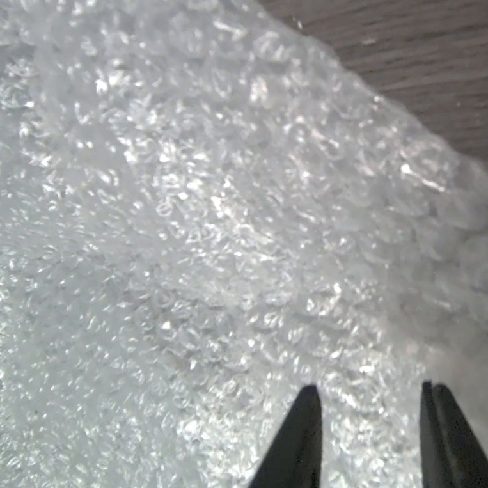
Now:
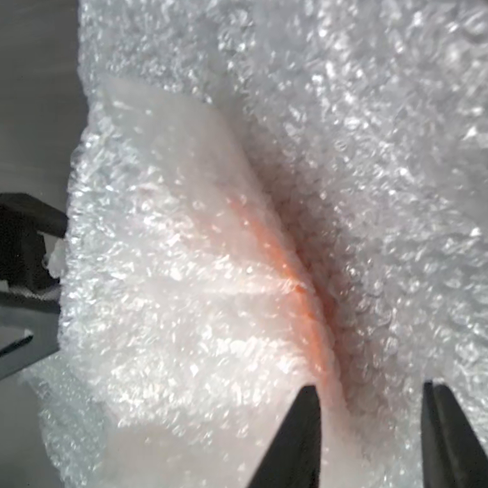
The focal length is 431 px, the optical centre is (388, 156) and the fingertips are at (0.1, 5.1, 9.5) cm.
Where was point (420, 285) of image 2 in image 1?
[288, 355]
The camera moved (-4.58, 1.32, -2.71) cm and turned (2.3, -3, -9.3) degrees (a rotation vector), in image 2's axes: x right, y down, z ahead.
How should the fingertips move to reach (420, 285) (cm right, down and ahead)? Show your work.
Match in image 1: (288, 355)
Lens distortion: small
Without the rotation = (288, 355) rotated by (-2.3, 3, 9.3) degrees = (278, 356)
Shift in x = 278 - 420 = -142 px
Pixels from centre = 278 - 388 = -110 px
Depth = (focal length * move right - pixels from centre * move ahead) / shift = (431 * (-4.58) - (-110) * (-2.71)) / (-142) = (-1973.98 - 298.1) / (-142) = -2272.08 / (-142) = 16.0 cm
Right of the camera ~ 1.2 cm
Down from the camera ~ 4.5 cm
Offset = (right, down, depth) - fingertips = (1.2, 4.5, 16.0) - (0.1, 5.1, 9.5) = (1.1, -0.6, 6.5) cm
Between the fingers? no
